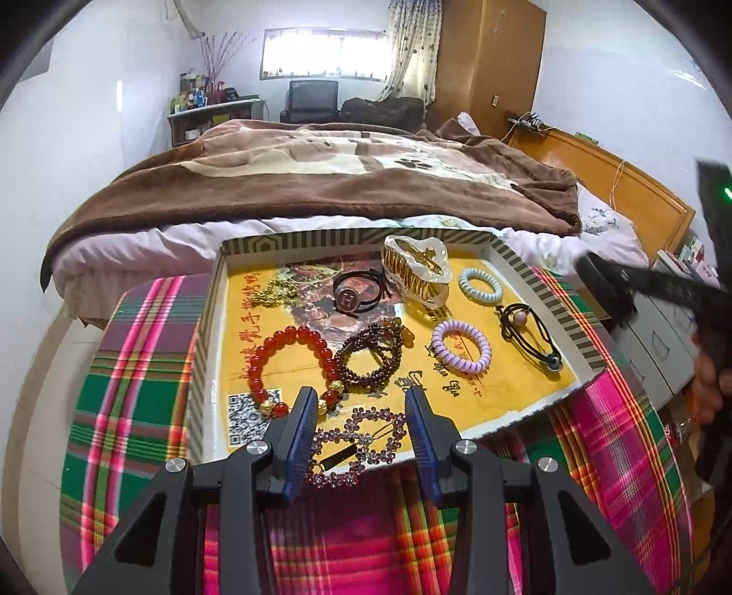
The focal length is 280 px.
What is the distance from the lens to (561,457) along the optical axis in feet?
0.522

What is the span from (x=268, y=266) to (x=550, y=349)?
303 mm

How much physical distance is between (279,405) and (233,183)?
0.588 meters

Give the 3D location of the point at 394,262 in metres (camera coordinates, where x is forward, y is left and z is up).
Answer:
(0.269, -0.030, 0.056)

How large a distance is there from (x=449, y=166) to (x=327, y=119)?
160.8 centimetres

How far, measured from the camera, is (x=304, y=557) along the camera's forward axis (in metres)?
0.110

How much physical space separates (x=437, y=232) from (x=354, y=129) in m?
1.515

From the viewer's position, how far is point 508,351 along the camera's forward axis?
0.749ft

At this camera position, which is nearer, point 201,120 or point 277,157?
point 277,157

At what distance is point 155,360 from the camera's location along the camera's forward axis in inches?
7.23

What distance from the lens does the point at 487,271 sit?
12.54 inches

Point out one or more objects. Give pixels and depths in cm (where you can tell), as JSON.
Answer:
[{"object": "red bead bracelet", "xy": [293, 362]}, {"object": "pale blue coil tie", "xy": [481, 284]}, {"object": "purple coil tie", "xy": [462, 353]}, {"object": "rhinestone hair clip", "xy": [362, 448], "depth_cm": 11.4}, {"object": "dark bead bracelet", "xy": [371, 362]}, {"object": "striped-rim tray", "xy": [302, 240], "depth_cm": 27.9}]

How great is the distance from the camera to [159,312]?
21.9 centimetres

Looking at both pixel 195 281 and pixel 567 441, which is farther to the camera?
pixel 195 281

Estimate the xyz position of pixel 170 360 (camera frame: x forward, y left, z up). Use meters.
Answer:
(0.187, 0.155, -0.032)

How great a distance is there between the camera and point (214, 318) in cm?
20.4

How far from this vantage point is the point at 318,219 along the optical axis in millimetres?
461

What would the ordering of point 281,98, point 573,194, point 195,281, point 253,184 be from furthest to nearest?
1. point 281,98
2. point 573,194
3. point 253,184
4. point 195,281
